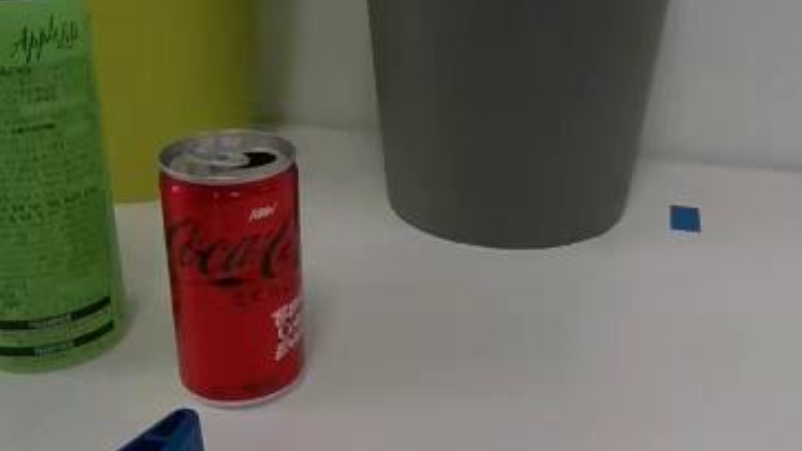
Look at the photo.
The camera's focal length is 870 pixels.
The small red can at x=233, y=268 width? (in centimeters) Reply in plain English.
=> The estimated width of the small red can at x=233, y=268 is 5.0 centimeters.
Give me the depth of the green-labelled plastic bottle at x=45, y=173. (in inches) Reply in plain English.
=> The z-distance from the camera to the green-labelled plastic bottle at x=45, y=173 is 13.5 inches.
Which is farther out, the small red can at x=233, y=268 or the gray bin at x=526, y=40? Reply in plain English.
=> For the small red can at x=233, y=268 versus the gray bin at x=526, y=40, the deeper object is the gray bin.
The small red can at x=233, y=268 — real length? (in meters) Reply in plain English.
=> The true length of the small red can at x=233, y=268, not its pixel size, is 0.112 meters.
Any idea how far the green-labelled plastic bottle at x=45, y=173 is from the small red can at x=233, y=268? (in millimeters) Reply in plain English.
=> Between the green-labelled plastic bottle at x=45, y=173 and the small red can at x=233, y=268, the distance is 87 millimeters.
